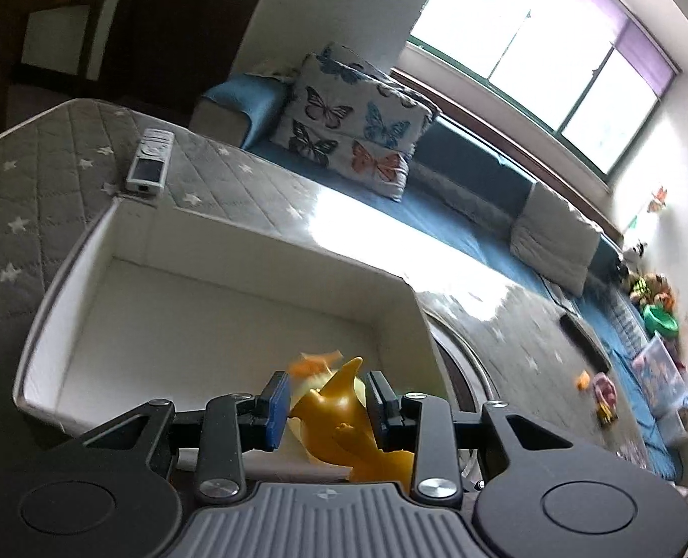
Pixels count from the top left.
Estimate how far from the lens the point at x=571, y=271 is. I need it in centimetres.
189.0 cm

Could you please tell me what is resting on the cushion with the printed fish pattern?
The patterned cushion is actually printed with butterflies rather than fish, and nothing appears to be resting on it.

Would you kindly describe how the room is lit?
Bright daylight comes in through the window at the upper right, leaving the left side of the room fairly dim.

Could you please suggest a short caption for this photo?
Gripper holding a shiny yellow toy

